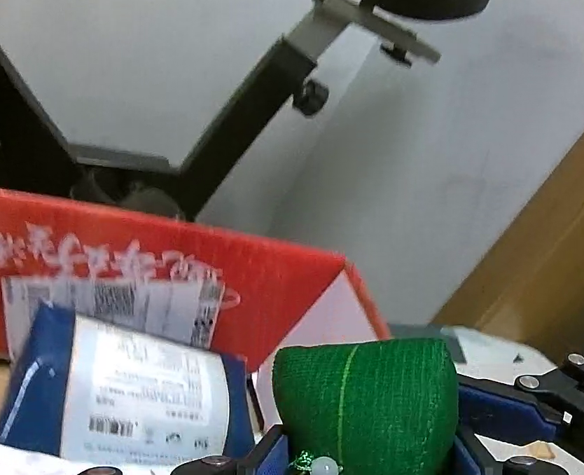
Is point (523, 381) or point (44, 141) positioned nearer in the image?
point (523, 381)

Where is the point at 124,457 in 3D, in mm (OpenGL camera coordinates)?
(-85, -104, -231)

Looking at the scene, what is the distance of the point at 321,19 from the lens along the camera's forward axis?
2.110 ft

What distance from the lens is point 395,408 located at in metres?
0.12

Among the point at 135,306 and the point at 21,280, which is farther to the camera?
the point at 135,306

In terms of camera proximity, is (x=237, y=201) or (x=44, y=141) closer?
(x=44, y=141)

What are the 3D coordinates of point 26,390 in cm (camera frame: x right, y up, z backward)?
(-12.8, -6.6, -21.7)

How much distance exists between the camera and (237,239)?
281mm

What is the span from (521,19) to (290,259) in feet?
1.90

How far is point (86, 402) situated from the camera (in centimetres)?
23.1

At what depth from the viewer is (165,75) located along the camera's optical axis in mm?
906

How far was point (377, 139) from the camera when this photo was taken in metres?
0.90

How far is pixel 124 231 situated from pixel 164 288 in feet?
0.14

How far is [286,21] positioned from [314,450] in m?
0.90

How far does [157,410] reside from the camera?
250mm

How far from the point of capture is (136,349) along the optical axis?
0.26 metres

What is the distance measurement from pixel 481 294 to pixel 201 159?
42.0 centimetres

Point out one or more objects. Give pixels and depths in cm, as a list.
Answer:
- pouch (372, 424): 12.4 cm
- pale bead (325, 469): 12.2 cm
- box (99, 263): 26.0 cm
- blue-and-white pack (127, 396): 24.4 cm
